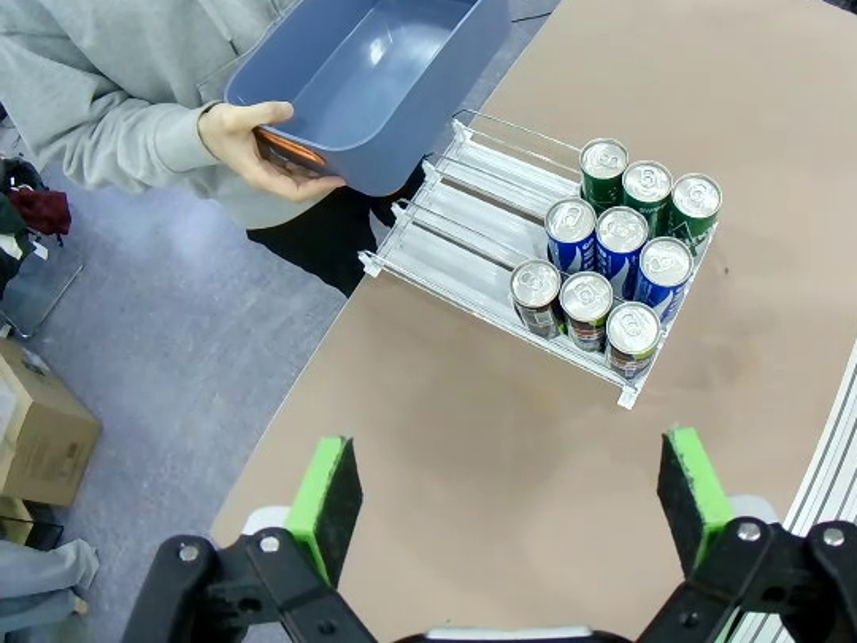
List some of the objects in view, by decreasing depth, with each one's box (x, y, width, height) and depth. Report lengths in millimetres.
1. cardboard box: [0, 340, 102, 166], 1397 mm
2. white wire rack: [360, 111, 295, 299], 740 mm
3. green soda can: [579, 138, 49, 76], 585 mm
4. green soda can: [622, 160, 51, 78], 566 mm
5. blue soda can: [544, 198, 53, 75], 563 mm
6. green soda can: [668, 173, 54, 78], 551 mm
7. blue soda can: [597, 206, 52, 94], 550 mm
8. blue soda can: [635, 237, 59, 87], 530 mm

